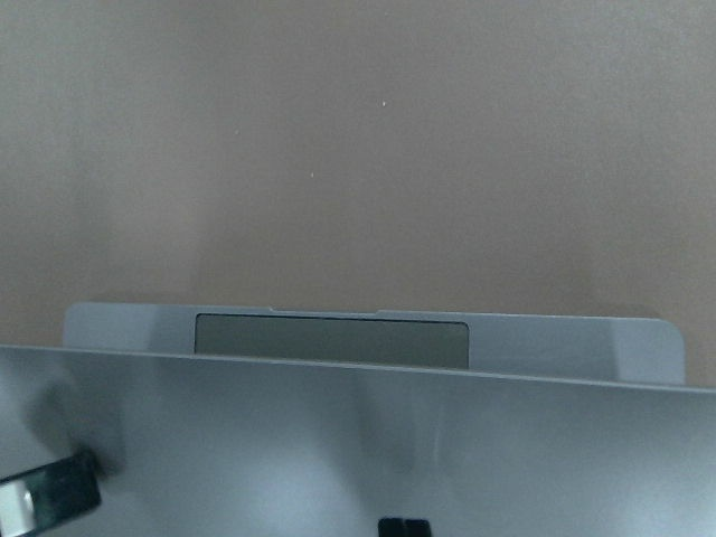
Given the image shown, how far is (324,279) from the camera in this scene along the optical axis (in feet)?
0.817

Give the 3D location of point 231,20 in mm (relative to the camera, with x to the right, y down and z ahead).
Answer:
(-68, -130, 273)

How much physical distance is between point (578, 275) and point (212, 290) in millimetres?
175

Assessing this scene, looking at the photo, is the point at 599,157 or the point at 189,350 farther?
the point at 189,350

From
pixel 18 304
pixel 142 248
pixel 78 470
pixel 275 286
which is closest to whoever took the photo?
pixel 78 470

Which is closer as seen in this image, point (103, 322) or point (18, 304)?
point (103, 322)

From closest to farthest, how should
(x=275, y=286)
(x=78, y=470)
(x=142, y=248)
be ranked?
(x=78, y=470), (x=275, y=286), (x=142, y=248)

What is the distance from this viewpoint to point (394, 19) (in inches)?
9.79

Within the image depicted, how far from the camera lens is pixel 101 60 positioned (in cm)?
29.4

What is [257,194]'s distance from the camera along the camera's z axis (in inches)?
10.31

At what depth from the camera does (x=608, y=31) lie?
0.730 ft

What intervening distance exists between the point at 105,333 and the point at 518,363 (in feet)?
0.688

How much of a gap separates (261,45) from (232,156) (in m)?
0.059

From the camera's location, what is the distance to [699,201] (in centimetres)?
20.9

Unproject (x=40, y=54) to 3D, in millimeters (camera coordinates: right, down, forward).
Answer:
(-190, -127, 307)

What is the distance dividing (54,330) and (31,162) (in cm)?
10.0

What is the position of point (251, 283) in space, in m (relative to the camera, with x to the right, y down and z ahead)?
(-0.054, 0.008, 0.260)

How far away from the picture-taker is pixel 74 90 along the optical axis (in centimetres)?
29.8

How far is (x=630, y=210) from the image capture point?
215 mm

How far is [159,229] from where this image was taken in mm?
277

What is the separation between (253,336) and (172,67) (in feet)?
0.503

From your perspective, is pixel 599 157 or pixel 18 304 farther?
pixel 18 304

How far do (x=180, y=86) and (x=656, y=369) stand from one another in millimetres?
265
